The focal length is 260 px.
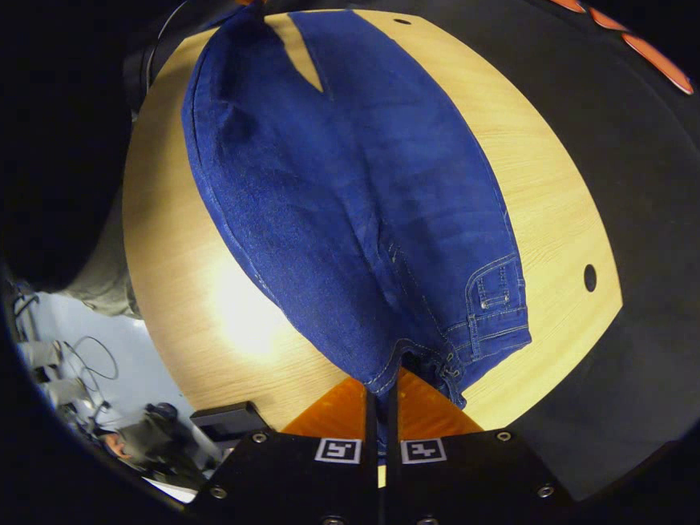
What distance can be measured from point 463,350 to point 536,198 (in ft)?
0.916

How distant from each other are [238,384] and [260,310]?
8.5 centimetres

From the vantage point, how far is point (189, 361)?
19.1cm

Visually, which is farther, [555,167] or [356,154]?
[555,167]

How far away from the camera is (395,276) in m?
0.228

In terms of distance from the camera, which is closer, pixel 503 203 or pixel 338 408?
pixel 338 408

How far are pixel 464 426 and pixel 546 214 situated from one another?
0.374 metres

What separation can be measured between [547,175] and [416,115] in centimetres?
26.0

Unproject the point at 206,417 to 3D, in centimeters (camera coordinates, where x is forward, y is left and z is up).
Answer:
(17.2, 14.2, -16.4)

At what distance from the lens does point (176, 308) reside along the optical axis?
0.195 meters

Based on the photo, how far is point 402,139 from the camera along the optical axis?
26.1cm

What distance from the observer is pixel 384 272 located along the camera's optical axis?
0.737 ft

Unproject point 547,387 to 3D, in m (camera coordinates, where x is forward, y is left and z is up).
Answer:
(0.253, -0.285, -0.214)

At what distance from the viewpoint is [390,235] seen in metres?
0.236

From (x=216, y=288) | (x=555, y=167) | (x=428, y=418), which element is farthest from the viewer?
(x=555, y=167)

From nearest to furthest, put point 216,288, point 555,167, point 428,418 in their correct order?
1. point 428,418
2. point 216,288
3. point 555,167

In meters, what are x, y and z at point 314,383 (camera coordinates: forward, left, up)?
(0.211, 0.035, -0.125)

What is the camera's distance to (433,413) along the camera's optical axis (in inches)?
3.32

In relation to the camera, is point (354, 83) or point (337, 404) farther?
point (354, 83)

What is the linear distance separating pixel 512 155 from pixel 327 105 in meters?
0.285

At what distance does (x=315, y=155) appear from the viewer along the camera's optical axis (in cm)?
22.6

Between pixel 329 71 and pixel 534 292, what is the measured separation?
0.432 meters

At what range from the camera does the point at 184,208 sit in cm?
20.7
